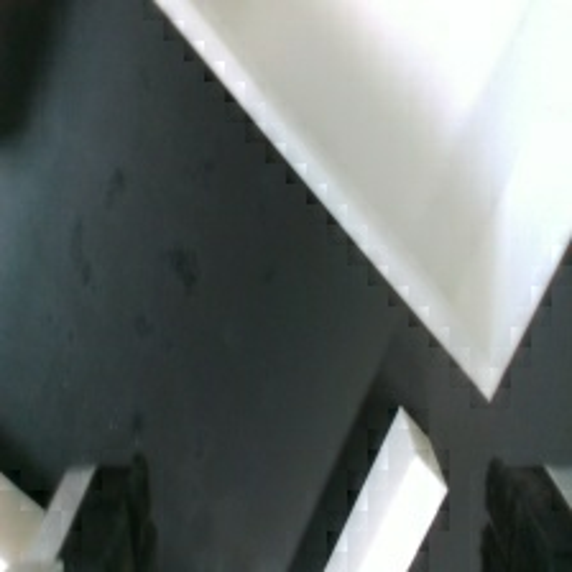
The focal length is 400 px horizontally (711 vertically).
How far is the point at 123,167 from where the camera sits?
0.691 feet

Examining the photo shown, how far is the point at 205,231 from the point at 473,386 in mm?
158

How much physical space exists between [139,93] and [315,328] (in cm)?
11.5

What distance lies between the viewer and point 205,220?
0.215 metres

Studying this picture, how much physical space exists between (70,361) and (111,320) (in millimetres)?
28

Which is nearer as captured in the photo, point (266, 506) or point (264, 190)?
point (264, 190)

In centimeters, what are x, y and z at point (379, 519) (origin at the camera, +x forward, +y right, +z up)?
(21.5, 4.7, -7.1)

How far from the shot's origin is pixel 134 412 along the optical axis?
232 millimetres

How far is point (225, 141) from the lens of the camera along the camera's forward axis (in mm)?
209

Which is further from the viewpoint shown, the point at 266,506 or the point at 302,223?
the point at 266,506

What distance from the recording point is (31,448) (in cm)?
23.6

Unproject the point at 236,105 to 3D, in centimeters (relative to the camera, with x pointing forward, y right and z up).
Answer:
(20.6, -2.8, 5.0)

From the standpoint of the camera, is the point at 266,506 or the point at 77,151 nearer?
the point at 77,151

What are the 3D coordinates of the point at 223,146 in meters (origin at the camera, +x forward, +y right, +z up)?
(0.209, -0.035, 0.039)

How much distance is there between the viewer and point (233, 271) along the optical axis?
0.720 ft

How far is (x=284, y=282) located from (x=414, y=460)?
85 millimetres

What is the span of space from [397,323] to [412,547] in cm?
6.7

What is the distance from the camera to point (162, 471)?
0.782 feet

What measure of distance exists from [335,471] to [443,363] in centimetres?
7.1

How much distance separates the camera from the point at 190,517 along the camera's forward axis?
0.243 m

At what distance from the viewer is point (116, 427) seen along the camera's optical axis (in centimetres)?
23.4
